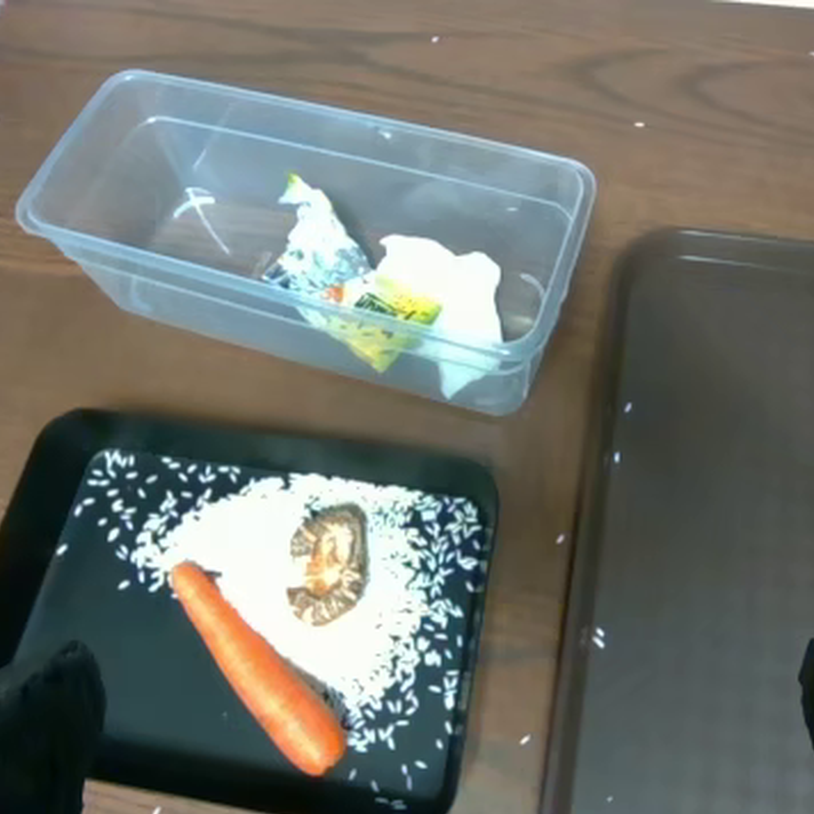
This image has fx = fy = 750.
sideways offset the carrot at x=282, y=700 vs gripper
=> 0.085 meters to the left.
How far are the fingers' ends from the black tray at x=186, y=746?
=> 0.348 meters in a straight line.
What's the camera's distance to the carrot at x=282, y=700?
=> The carrot at x=282, y=700 sits about 0.367 meters away.
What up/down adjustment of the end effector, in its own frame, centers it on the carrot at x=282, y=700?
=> A correction of 0.218 meters down.
